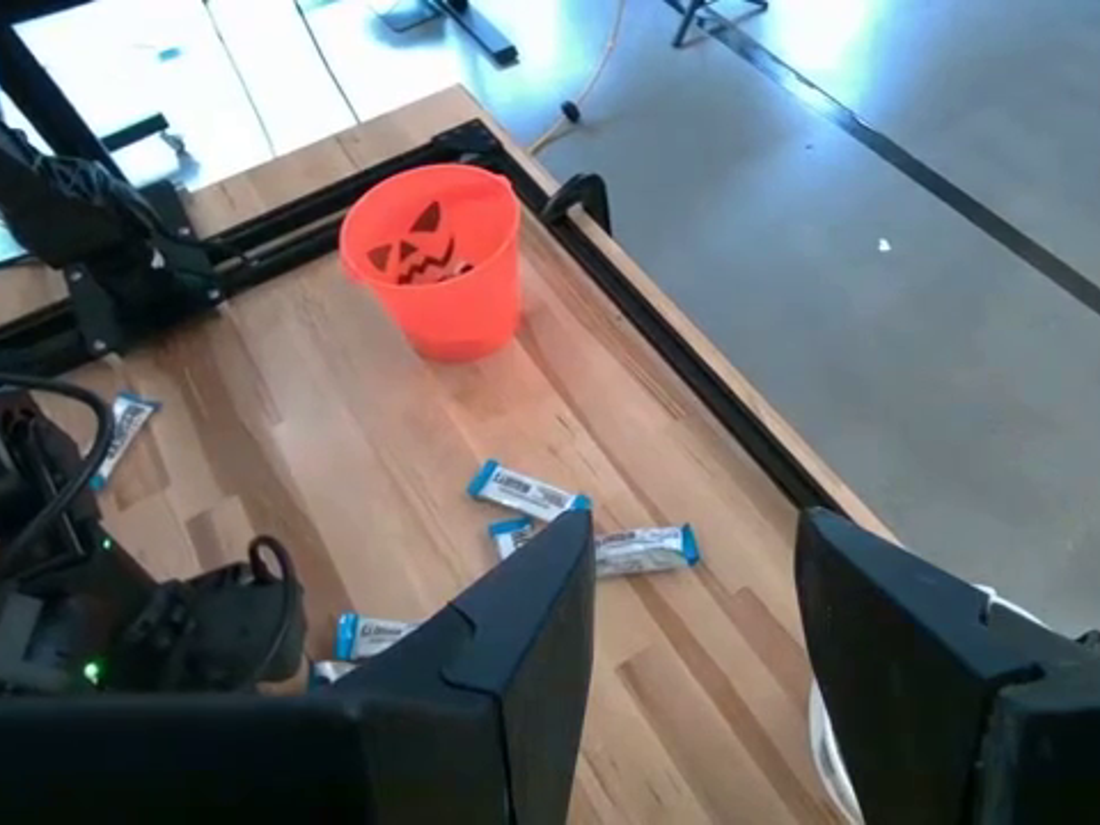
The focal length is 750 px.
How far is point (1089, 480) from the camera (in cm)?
153.7
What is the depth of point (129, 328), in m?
0.687
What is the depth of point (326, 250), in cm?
75.7
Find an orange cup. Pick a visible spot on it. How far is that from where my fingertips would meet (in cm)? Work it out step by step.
Where the fingertips would meet: at (708, 538), depth ~ 10.9 cm
Orange cup: at (429, 228), depth ~ 68.4 cm
Forward = object depth - fingertip depth = 68.4 - 10.9 = 57.5 cm
Right of the fingertips ~ -20.1 cm
Down from the fingertips ~ -18.8 cm
Distance = sqrt(forward**2 + right**2 + down**2) = sqrt(57.5**2 + (-20.1)**2 + (-18.8)**2) = 63.7 cm
